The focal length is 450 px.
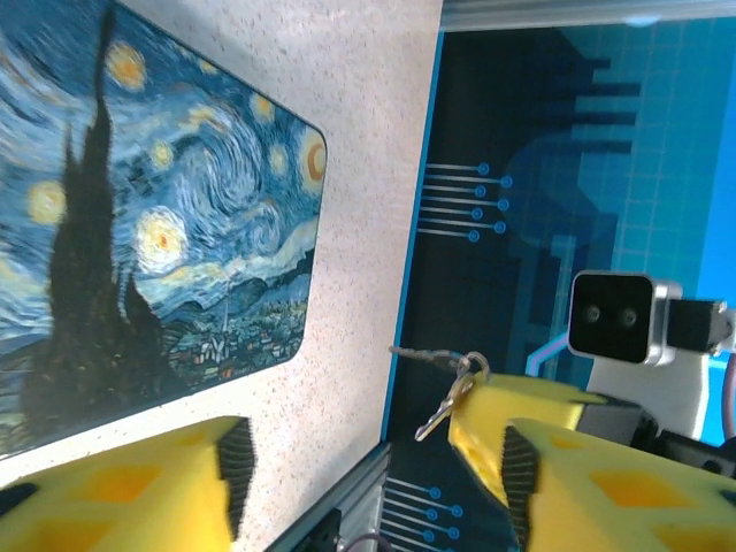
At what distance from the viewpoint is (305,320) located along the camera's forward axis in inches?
10.20

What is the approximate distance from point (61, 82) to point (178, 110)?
0.131 feet

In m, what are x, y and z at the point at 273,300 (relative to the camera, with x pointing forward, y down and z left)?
(0.224, 0.013, 0.047)

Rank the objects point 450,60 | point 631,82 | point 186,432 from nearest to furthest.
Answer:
point 186,432 → point 631,82 → point 450,60

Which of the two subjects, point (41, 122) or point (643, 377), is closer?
point (41, 122)

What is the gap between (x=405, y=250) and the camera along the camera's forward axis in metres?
0.690

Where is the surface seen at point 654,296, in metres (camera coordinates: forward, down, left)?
(0.195, 0.009, -0.126)

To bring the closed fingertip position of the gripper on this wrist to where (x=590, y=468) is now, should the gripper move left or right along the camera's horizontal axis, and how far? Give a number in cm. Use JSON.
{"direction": "right", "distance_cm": 3.3}

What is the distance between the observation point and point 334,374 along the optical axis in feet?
1.634

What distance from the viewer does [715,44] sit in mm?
619

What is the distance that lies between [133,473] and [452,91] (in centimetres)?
78.4

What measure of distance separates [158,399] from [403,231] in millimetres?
532

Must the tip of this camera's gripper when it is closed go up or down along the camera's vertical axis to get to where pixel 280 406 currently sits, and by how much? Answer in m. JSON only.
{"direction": "down", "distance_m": 0.082}

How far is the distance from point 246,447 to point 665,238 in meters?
0.710

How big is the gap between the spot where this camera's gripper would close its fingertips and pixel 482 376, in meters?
0.083

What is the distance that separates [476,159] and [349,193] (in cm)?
34.7

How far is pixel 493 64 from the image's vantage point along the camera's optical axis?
730mm

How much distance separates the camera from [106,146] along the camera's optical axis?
130 mm

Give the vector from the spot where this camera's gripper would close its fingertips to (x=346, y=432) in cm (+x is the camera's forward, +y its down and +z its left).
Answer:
(46.9, 16.4, 2.8)

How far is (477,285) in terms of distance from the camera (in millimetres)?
725

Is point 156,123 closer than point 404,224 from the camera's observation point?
Yes

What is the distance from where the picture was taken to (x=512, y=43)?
720 millimetres

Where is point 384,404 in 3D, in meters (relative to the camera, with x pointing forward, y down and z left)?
(0.698, 0.201, -0.026)

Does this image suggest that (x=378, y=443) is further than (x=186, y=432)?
Yes

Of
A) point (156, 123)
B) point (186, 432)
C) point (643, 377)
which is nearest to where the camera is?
point (186, 432)

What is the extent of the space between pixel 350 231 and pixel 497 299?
1.088 feet

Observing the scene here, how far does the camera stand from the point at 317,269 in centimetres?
42.8
